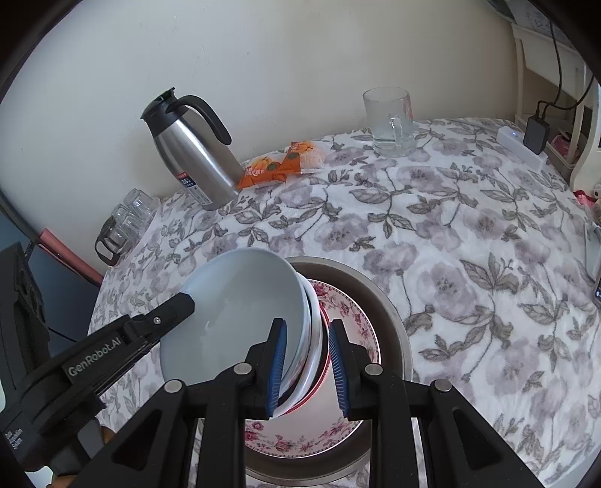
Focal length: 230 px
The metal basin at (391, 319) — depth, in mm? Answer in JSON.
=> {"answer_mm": 183}
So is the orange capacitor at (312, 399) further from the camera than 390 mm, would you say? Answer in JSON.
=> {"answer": null}
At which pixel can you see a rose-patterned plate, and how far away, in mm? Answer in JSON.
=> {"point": [357, 330], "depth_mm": 205}
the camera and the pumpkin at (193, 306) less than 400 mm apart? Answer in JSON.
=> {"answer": null}
